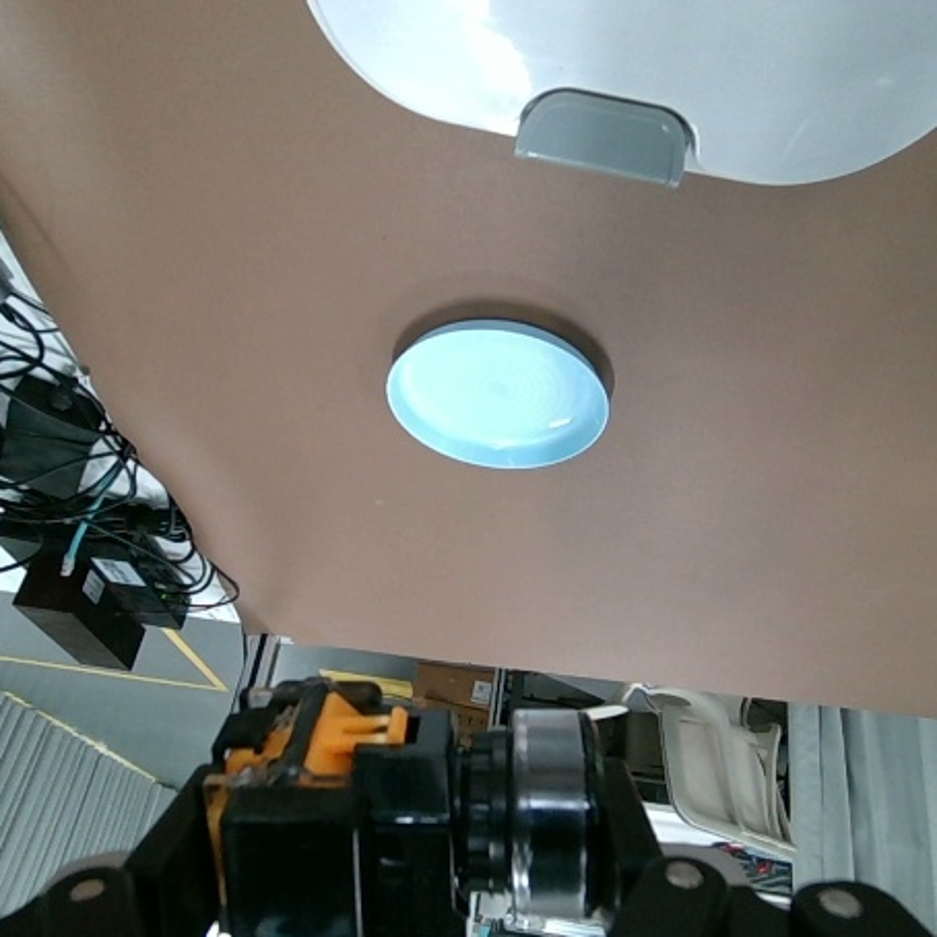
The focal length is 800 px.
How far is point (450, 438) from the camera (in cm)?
72.6
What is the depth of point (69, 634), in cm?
111.2
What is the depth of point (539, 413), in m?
0.685
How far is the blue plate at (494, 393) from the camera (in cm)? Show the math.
Real size ≈ 18.3 cm
Edges: (386, 394), (607, 394)
Size in pixels = 607 - 386 = 221 px
Distance = focal length * real size / size in pixels = 800 * 18.3 / 221 = 66.2 cm
